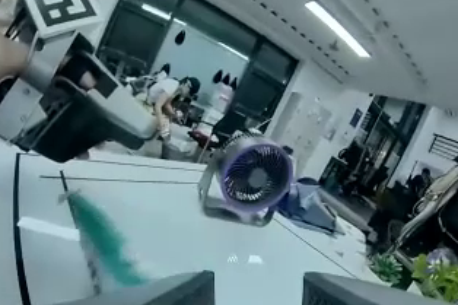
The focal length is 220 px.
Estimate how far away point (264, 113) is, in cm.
457.0
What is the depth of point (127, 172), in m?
0.427
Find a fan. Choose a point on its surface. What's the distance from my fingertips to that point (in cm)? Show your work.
Where the fingertips would meet: at (241, 270), depth ≈ 10.7 cm
Fan: at (251, 168), depth ≈ 41.1 cm
Forward = object depth - fingertip depth = 41.1 - 10.7 = 30.4 cm
Right of the fingertips ≈ 0.0 cm
Down from the fingertips ≈ -5.1 cm
Total distance = √(forward² + right² + down²) = √(30.4² + 0.0² + (-5.1)²) = 30.8 cm
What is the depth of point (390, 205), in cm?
286.6
